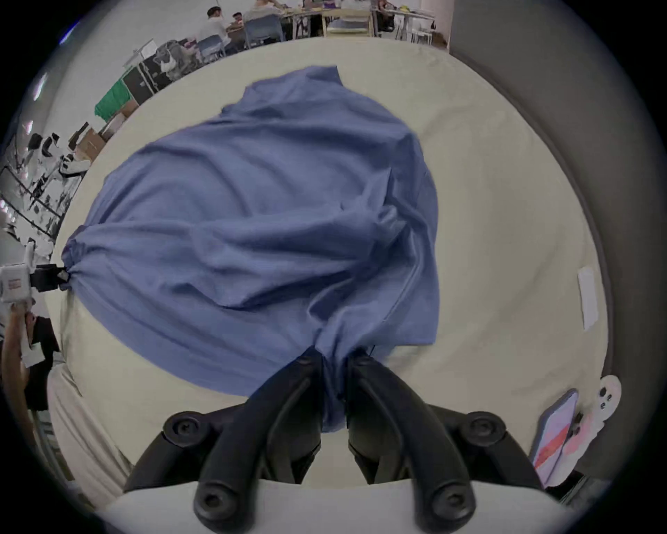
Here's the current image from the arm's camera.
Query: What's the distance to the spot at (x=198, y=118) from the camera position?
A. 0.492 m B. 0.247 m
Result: B.
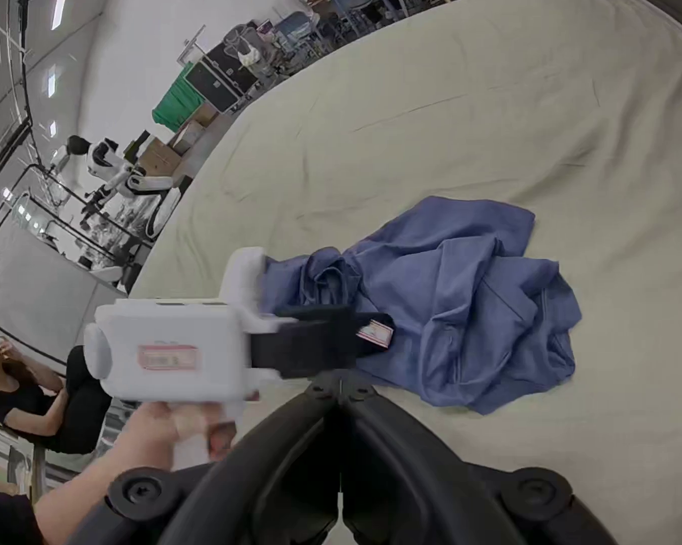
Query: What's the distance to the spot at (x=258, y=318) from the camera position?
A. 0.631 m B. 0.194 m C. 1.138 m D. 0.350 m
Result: B.
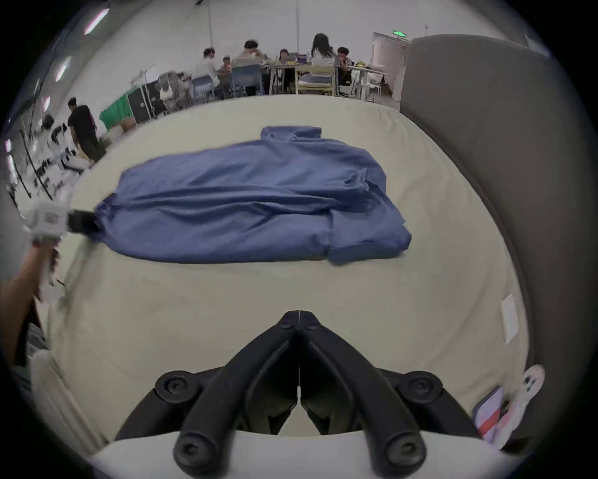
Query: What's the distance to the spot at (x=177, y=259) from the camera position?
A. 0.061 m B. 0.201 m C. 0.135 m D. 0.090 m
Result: B.
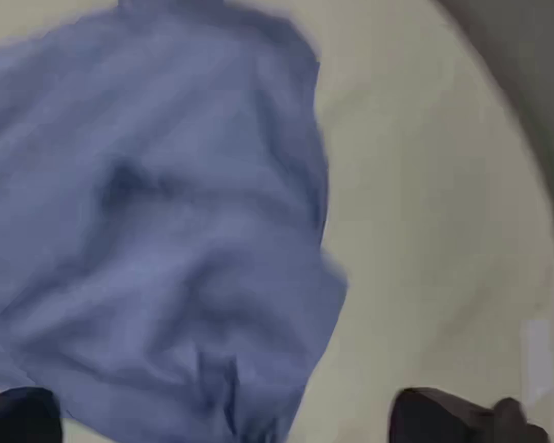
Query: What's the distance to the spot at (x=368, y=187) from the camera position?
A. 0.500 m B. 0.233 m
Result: B.
